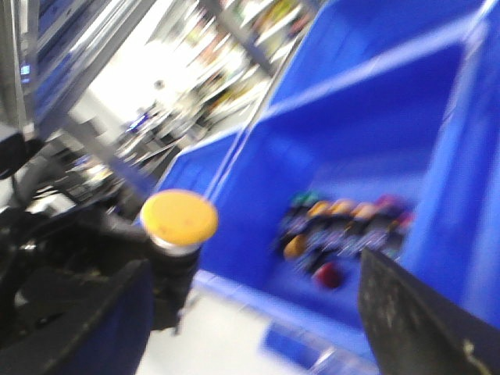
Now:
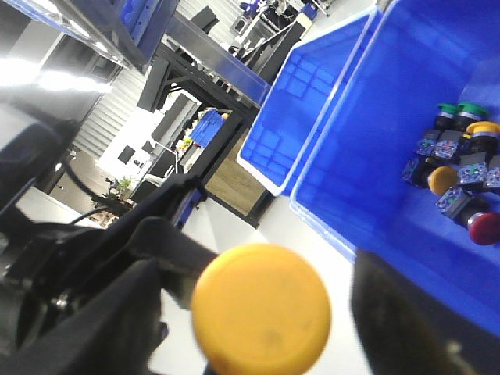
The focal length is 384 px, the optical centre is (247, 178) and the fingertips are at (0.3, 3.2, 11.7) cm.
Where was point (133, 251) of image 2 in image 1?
[81, 221]
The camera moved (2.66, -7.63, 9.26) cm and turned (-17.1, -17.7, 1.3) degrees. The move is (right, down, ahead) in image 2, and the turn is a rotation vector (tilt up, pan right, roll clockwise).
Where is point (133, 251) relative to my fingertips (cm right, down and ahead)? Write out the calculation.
Match in image 1: (81, 221)
Lens distortion: small
Without the rotation = (81, 221) rotated by (17.1, 17.7, -1.3) degrees = (208, 108)
Disparity in y = 108 - 251 = -143 px
Pixels from centre = 108 - 178 = -70 px
Depth = (focal length * move down - pixels from centre * move ahead) / disparity = (384 * (-7.63) - (-70) * 9.26) / (-143) = (-2929.92 - (-648.2)) / (-143) = -2281.72 / (-143) = 16.0 cm
Right of the camera = (x - centre x) * depth / focal length = (133 - 247) * 16.0 / 384 = -4.8 cm
Down from the camera = (y - centre y) * depth / focal length = (251 - 178) * 16.0 / 384 = 3.0 cm
From the fingertips = (right, down, depth) - fingertips = (-4.8, 3.0, 16.0) - (0.3, 3.2, 11.7) = (-5.1, -0.2, 4.3) cm
If I closed now, would that point be between the fingertips? no
